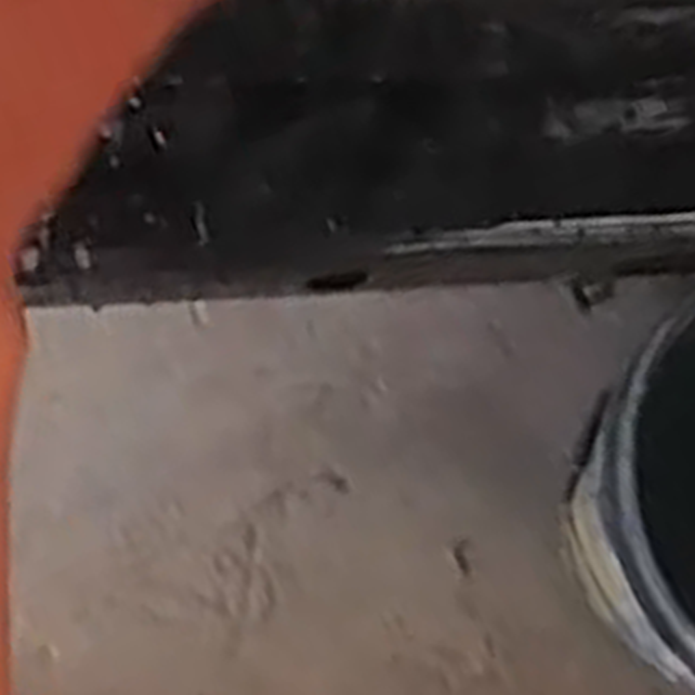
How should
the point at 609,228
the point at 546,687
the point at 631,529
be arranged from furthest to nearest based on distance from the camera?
the point at 546,687, the point at 631,529, the point at 609,228

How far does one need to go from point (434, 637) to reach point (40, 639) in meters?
0.305

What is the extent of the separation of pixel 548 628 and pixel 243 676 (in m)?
0.237

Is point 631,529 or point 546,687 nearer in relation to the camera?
point 631,529

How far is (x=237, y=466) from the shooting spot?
1.247 meters

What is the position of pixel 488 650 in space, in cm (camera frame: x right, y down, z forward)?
(10.8, 23.2, 123.3)

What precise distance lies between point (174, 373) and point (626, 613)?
40.6 cm

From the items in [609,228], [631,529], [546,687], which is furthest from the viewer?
[546,687]

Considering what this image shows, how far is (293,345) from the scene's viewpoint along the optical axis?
1359 mm

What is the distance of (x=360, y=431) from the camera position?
49.31 inches

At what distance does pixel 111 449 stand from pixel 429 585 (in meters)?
0.277

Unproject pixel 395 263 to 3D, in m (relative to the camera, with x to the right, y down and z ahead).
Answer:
(0.020, -0.035, 0.650)

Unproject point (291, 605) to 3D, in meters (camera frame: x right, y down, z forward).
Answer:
(-0.044, 0.198, 1.232)

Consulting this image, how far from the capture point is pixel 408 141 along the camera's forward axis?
0.667 metres

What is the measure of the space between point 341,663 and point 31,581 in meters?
0.252

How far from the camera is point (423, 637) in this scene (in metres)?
1.225

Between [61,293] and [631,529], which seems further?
[631,529]

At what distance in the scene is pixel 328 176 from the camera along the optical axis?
0.663 m

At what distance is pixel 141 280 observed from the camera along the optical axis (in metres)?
0.645

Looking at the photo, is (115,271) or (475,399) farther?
(475,399)

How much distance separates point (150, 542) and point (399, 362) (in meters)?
0.272

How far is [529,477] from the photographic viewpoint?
130.0cm

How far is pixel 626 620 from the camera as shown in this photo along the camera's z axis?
1131 mm
